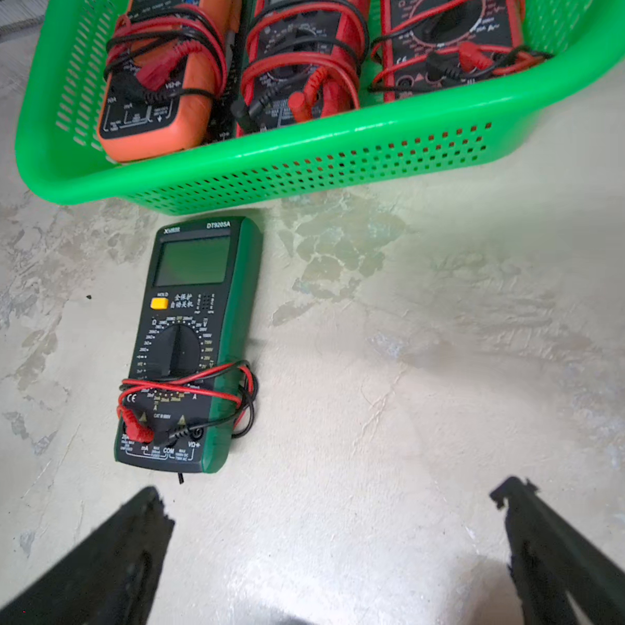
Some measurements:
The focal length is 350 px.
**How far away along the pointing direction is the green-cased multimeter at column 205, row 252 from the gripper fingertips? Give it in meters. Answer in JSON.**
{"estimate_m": 0.194}

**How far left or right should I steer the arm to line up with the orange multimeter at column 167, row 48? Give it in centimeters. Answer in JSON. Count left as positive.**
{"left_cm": 11.8}

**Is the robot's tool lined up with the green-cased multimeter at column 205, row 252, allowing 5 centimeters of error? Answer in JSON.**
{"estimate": false}

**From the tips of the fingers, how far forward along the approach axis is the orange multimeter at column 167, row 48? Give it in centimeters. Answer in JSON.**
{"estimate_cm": 23.2}

